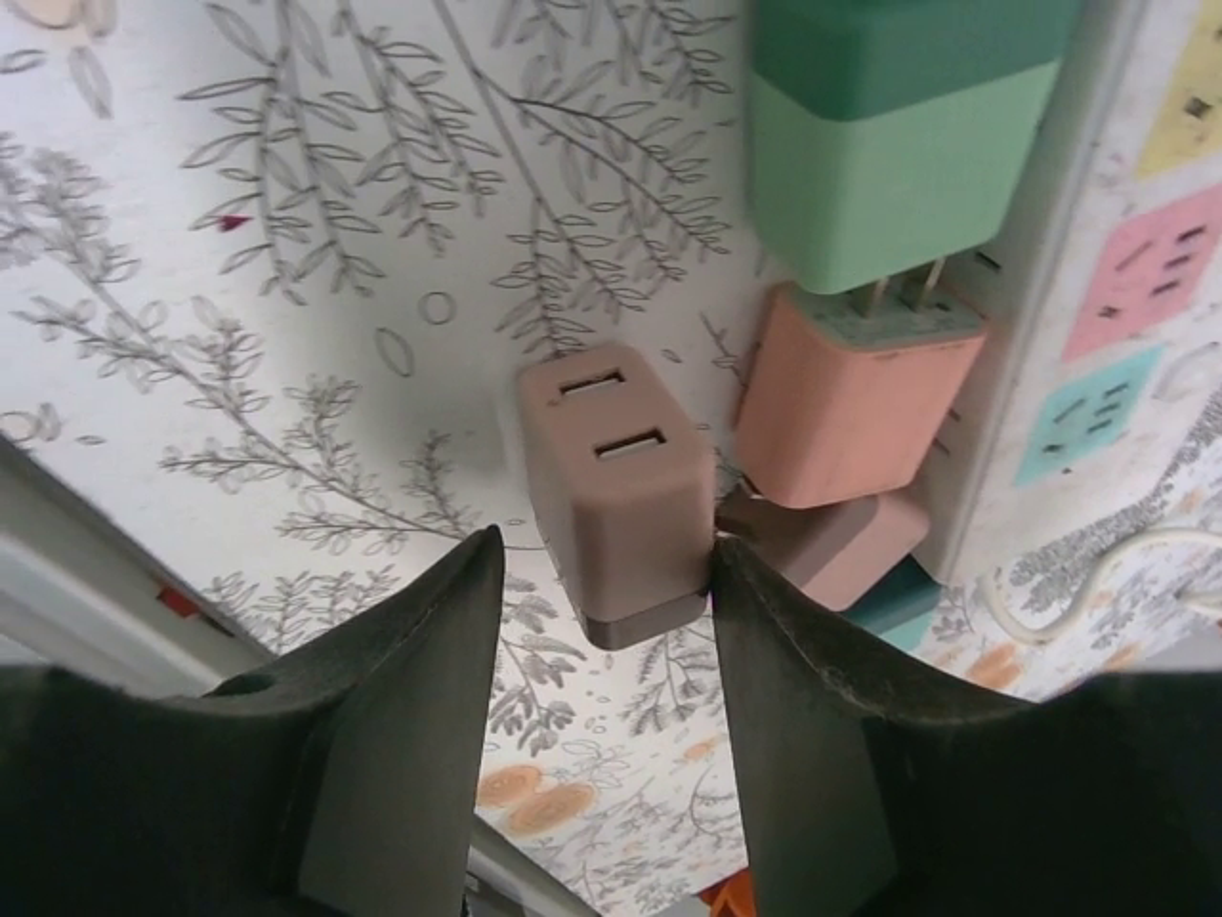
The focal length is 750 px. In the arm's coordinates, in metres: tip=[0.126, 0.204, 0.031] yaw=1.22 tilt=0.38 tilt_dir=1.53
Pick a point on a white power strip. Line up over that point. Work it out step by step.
White power strip: at (1093, 381)
Going straight down, the gripper lands at: (605, 552)
Gap right in the image ≈ 0.118 m
Gap up in the image ≈ 0.012 m
Image right, in the arm's axes = (cos(yaw), sin(yaw)) = (cos(1.22), sin(1.22)) = (0.344, 0.939)
Image up, in the arm's axes = (-sin(yaw), cos(yaw)) = (-0.939, 0.344)
Move = gap right × image right + gap up × image up = 0.118 × (0.344, 0.939) + 0.012 × (-0.939, 0.344) = (0.029, 0.115) m
Goal = tip + move = (0.126, 0.204) + (0.029, 0.115) = (0.155, 0.319) m
Distance to move = √(0.029² + 0.115²) = 0.119 m
Lined up to begin with (within 0.02 m)? 0.119 ≥ 0.02, so no
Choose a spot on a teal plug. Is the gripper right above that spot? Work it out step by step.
Teal plug: at (898, 109)
Going straight down, the gripper lands at: (605, 552)
Gap right in the image ≈ 0.044 m
Gap up in the image ≈ 0.080 m
Image right, in the arm's axes = (cos(yaw), sin(yaw)) = (cos(1.22), sin(1.22)) = (0.344, 0.939)
Image up, in the arm's axes = (-sin(yaw), cos(yaw)) = (-0.939, 0.344)
Move = gap right × image right + gap up × image up = 0.044 × (0.344, 0.939) + 0.080 × (-0.939, 0.344) = (-0.060, 0.069) m
Goal = tip + move = (0.126, 0.204) + (-0.060, 0.069) = (0.066, 0.273) m
Distance to move = √((-0.060)² + 0.069²) = 0.091 m
Lined up (within 0.02 m)? 0.091 ≥ 0.02, so no
